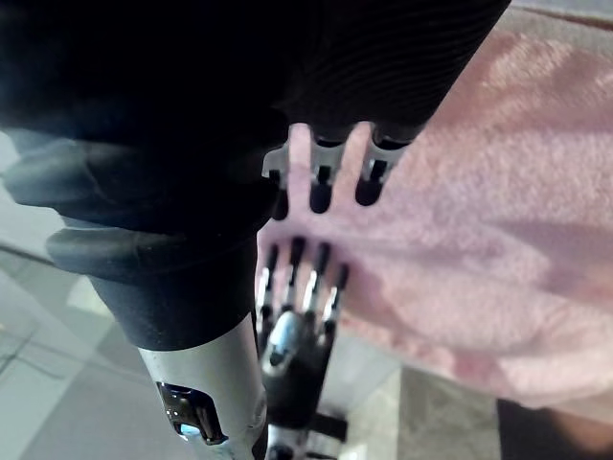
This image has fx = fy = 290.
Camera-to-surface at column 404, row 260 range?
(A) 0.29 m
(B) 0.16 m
A
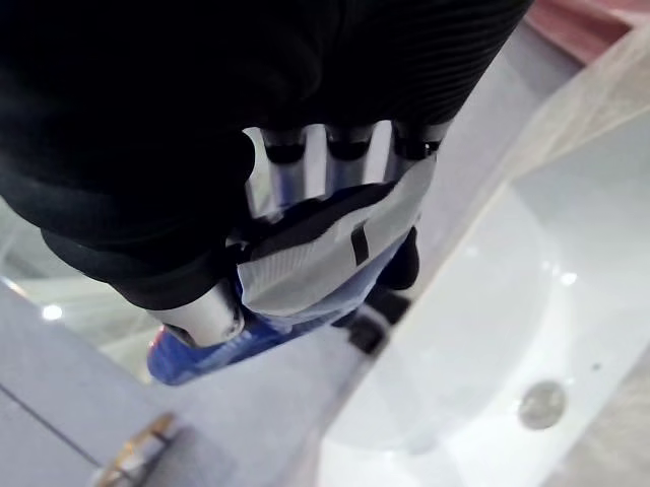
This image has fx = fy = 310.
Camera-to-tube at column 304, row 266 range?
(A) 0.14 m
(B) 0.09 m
B
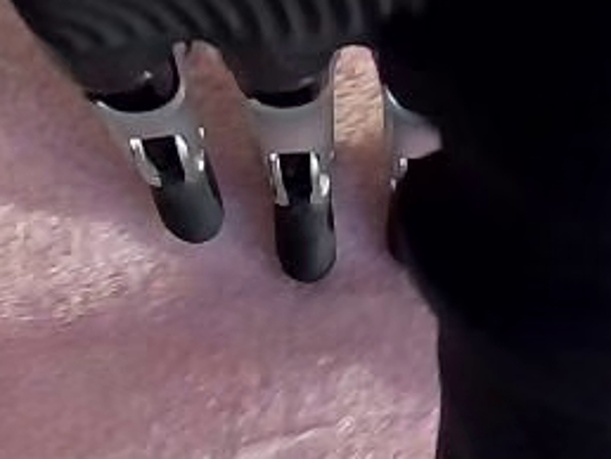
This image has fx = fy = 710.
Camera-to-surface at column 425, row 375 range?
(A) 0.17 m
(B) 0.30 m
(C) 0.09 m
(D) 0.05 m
A
